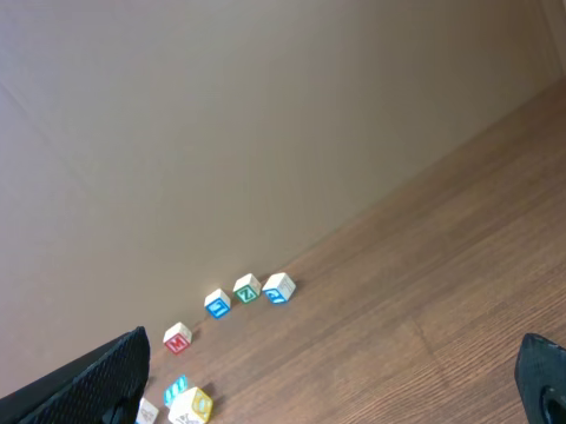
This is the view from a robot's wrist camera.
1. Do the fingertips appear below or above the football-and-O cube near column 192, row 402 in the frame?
Above.
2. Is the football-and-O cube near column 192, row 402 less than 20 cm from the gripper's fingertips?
No.
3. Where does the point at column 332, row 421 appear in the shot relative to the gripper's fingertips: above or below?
Below.
